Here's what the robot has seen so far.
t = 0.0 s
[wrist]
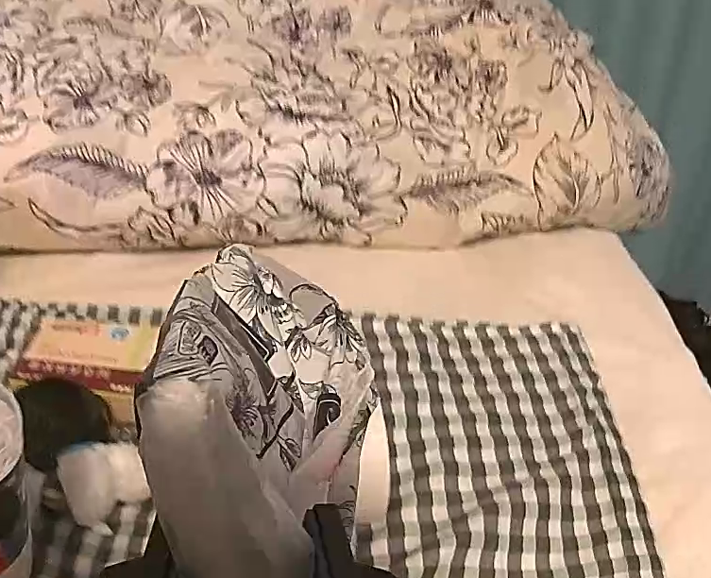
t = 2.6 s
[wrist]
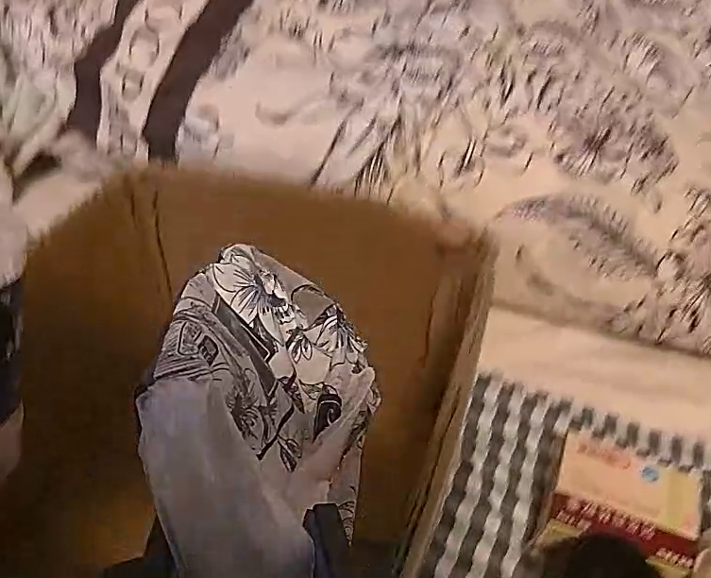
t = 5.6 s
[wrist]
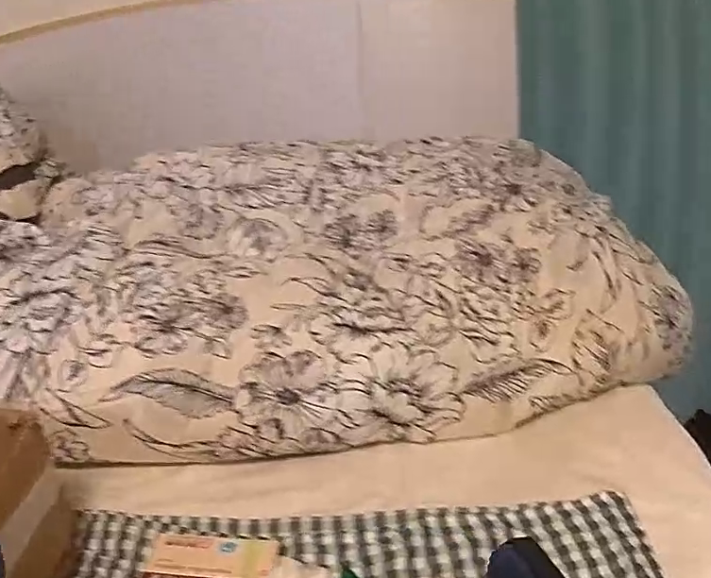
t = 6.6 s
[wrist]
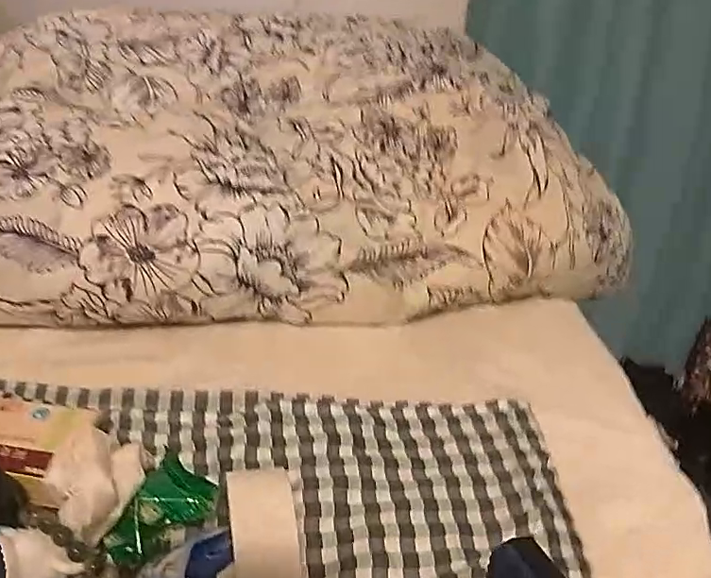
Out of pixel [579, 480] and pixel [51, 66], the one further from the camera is pixel [51, 66].
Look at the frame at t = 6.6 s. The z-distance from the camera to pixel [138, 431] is three hundred seventy-eight millimetres.
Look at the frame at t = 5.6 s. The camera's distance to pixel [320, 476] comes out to five hundred fifty-seven millimetres.
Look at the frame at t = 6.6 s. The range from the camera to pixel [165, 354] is four hundred seventy-four millimetres.
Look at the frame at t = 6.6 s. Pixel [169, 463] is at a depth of three hundred twenty-five millimetres.
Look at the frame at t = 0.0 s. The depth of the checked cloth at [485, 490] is three hundred thirty-nine millimetres.
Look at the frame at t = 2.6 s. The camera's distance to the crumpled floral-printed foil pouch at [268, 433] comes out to one hundred sixteen millimetres.
